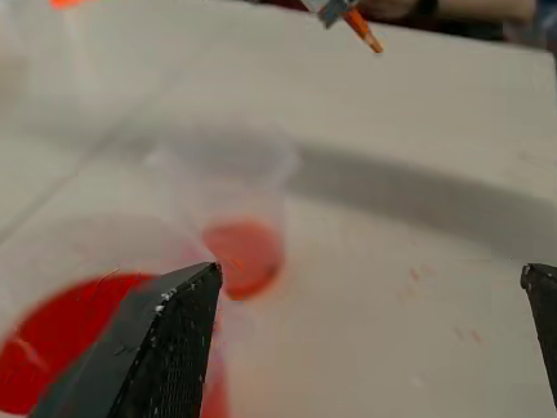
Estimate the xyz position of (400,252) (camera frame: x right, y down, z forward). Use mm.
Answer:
(85, 30, 347)

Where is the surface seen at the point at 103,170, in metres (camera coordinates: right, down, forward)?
(-0.140, -0.030, 0.425)

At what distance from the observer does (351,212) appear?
1.238 ft

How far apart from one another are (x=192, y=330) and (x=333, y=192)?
1.035ft

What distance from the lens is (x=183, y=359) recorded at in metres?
0.080

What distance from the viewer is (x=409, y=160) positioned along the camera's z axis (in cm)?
42.9

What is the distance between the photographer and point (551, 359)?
0.286ft

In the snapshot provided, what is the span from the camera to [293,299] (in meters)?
0.316

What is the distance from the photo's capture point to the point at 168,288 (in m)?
0.083

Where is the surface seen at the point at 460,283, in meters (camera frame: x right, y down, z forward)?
(0.121, 0.049, 0.325)

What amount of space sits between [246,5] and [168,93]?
0.865 ft

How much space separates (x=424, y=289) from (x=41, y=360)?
0.222 m

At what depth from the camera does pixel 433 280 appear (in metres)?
0.327

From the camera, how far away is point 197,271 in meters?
0.093

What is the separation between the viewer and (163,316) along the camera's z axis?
7.4cm

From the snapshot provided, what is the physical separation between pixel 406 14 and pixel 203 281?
3.134 ft

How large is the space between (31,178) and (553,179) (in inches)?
16.83

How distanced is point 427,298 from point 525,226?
0.114 metres
